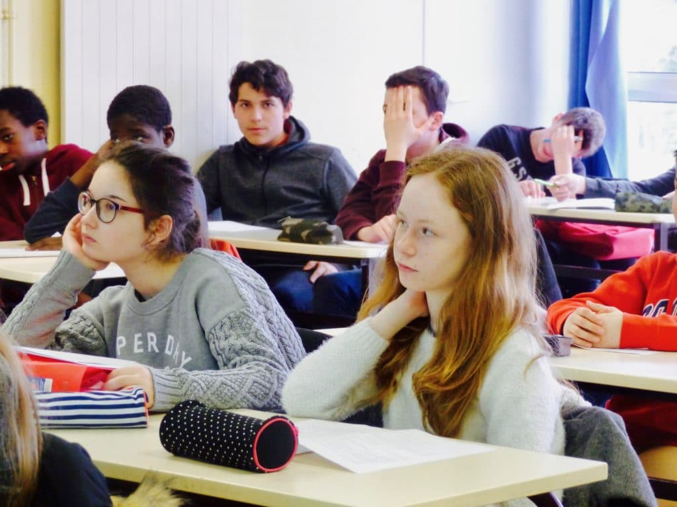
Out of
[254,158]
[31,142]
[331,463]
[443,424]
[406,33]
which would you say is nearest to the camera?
[331,463]

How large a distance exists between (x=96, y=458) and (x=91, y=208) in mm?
1360

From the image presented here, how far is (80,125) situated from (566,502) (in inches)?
219

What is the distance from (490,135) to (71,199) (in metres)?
4.62

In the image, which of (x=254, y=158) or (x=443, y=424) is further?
(x=254, y=158)

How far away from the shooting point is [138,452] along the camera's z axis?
2723 mm

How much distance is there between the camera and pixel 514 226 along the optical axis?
3.29 meters

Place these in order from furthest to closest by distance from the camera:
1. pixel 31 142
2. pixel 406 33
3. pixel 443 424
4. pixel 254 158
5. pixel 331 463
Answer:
pixel 406 33, pixel 254 158, pixel 31 142, pixel 443 424, pixel 331 463

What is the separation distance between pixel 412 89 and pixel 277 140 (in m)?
1.26

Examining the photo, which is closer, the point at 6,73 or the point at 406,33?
the point at 6,73

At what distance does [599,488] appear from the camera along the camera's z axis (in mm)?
2885

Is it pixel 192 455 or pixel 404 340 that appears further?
pixel 404 340

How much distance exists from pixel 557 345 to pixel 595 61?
8.63 metres

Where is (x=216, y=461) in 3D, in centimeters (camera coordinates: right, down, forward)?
(-16, 27, 258)

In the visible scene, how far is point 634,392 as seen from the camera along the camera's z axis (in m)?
3.61

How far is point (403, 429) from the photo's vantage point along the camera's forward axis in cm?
325

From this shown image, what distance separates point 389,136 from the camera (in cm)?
763

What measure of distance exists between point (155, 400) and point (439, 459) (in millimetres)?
742

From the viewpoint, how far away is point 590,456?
2916mm

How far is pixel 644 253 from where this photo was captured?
9272 millimetres

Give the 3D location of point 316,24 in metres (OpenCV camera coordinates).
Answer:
(-0.11, -1.12, 9.93)

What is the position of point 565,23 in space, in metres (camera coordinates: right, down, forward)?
(1.45, -1.47, 12.89)

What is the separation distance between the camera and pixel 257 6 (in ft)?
31.4
